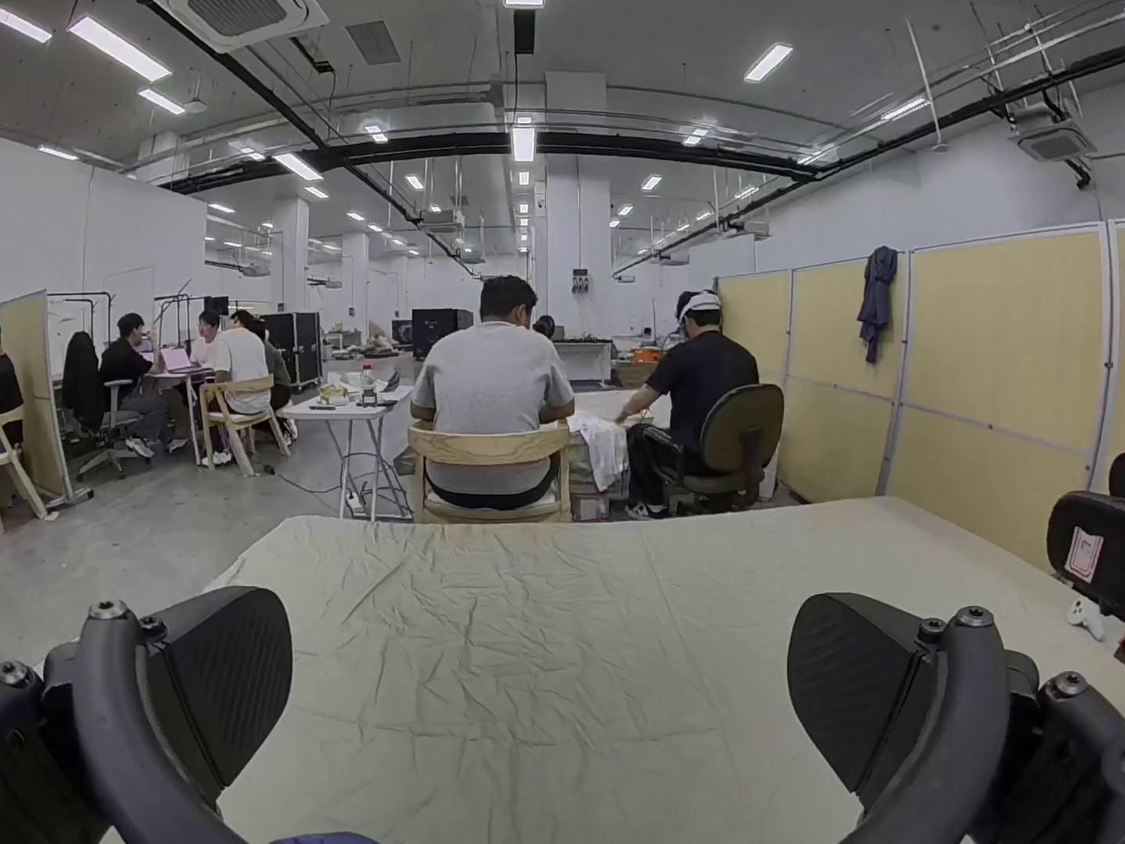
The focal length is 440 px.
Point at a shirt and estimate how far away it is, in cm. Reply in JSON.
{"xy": [707, 366], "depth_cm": 176.3}
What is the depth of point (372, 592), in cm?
82.8
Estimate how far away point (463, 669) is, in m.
0.624
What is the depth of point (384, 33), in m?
4.737
